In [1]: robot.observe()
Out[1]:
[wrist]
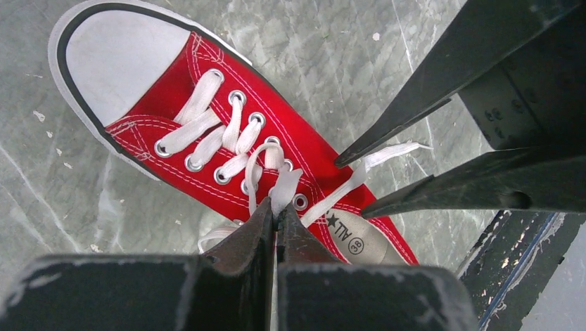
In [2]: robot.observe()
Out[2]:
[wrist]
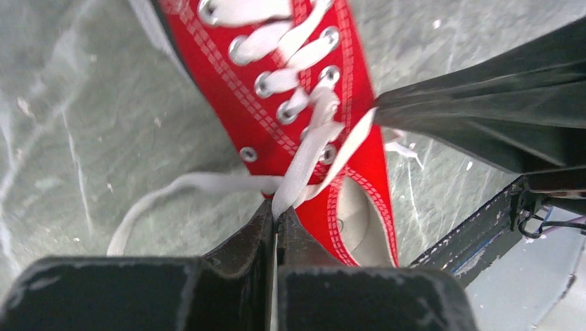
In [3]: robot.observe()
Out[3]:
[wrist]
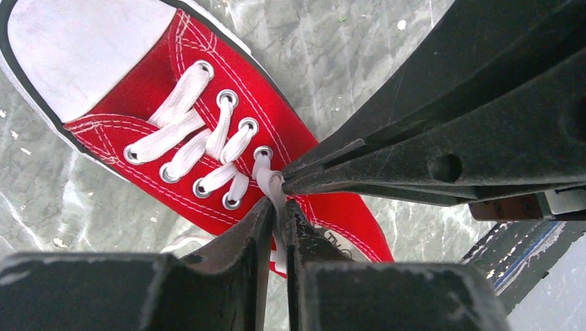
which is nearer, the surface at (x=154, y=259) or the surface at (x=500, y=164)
the surface at (x=154, y=259)

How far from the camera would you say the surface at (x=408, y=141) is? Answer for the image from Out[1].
265 mm

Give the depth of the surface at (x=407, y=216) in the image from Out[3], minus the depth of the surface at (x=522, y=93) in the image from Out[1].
145 mm

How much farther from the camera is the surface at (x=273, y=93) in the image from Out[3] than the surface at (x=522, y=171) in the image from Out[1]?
47 mm

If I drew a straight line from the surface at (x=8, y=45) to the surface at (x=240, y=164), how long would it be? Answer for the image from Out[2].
108 mm

